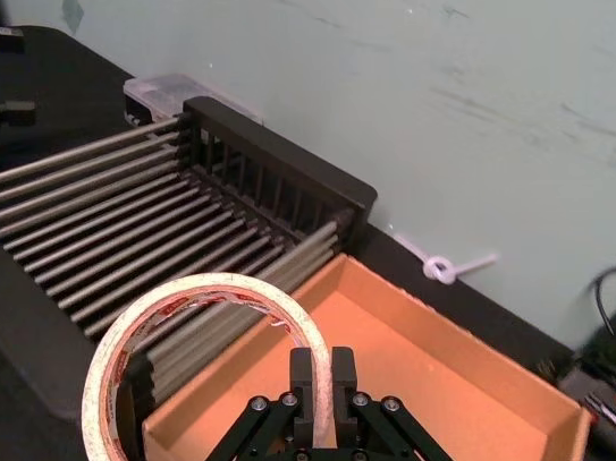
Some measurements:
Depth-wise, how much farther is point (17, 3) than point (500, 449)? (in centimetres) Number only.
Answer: 52.9
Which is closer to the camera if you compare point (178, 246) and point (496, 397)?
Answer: point (496, 397)
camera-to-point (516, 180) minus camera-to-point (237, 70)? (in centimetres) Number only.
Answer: -16.0
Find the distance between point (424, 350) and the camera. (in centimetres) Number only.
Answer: 35.4
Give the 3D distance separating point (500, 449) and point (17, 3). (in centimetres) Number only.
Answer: 103.9
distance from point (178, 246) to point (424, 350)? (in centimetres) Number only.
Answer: 22.1
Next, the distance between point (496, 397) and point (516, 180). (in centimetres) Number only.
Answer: 16.6
